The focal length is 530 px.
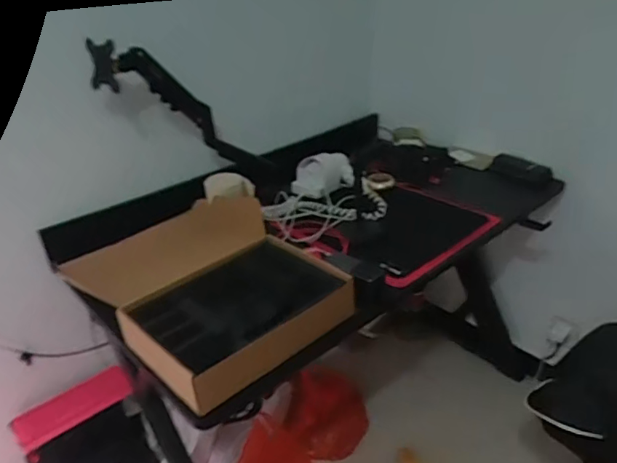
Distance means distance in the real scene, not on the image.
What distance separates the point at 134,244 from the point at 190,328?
1.632 ft

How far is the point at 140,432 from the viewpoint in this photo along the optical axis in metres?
1.543

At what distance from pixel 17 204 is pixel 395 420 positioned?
53.43 inches

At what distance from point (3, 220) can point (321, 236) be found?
985 millimetres

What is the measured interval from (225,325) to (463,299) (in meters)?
1.070

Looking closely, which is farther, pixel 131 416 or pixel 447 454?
pixel 447 454

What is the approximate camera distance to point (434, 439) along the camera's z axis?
1.798m

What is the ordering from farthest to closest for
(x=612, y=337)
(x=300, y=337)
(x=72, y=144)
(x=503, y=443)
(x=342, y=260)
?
(x=503, y=443) > (x=72, y=144) > (x=612, y=337) > (x=342, y=260) > (x=300, y=337)

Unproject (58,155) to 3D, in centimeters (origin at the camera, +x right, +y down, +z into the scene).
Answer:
(-70.0, -21.3, 149.7)

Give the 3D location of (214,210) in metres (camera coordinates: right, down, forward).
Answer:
(-0.242, -0.055, 1.373)

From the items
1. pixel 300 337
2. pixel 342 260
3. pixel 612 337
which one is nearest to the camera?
pixel 300 337

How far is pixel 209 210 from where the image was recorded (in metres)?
1.378

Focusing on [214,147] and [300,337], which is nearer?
[300,337]

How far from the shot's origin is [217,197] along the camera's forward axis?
4.428 ft

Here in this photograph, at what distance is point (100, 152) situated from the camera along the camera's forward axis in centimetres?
148.3

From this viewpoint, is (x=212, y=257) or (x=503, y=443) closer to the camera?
(x=212, y=257)

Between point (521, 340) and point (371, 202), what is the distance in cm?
87.1

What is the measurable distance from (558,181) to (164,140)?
3.960 ft

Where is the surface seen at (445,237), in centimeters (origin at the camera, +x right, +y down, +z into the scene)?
(36.6, 1.7, 142.7)

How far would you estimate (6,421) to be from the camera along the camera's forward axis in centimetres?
141.0

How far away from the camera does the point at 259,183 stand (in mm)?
1502

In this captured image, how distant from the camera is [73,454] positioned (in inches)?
58.52

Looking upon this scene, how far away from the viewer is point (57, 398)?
1434mm
